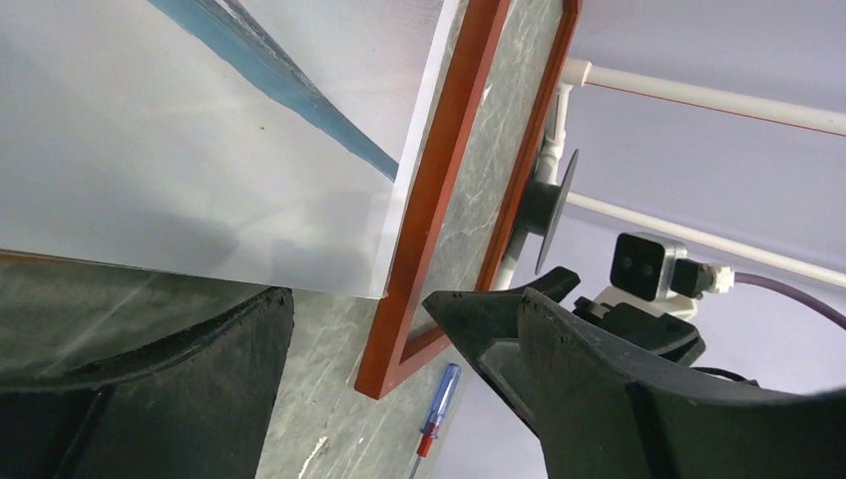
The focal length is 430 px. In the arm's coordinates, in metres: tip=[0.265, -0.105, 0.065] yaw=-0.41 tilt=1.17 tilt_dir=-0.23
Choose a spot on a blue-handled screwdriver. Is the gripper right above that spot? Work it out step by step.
Blue-handled screwdriver: pixel (442, 399)
Going straight down, the gripper lands at: (281, 250)
Gap right in the picture ≈ 0.181 m
Gap up in the picture ≈ -0.410 m
Picture right, in the arm's axes = (cos(yaw), sin(yaw)) = (cos(-0.41), sin(-0.41)) = (0.917, -0.399)
Picture up, in the arm's axes = (-sin(yaw), cos(yaw)) = (0.399, 0.917)
Move = gap right · picture right + gap up · picture up = 0.181 · (0.917, -0.399) + (-0.410) · (0.399, 0.917) = (0.002, -0.448) m
New position = tip + move = (0.265, -0.105) + (0.002, -0.448) = (0.267, -0.553) m
Length of the move = √(0.002² + (-0.448)²) = 0.448 m
Lined up (within 0.02 m)? 0.448 ≥ 0.02, so no
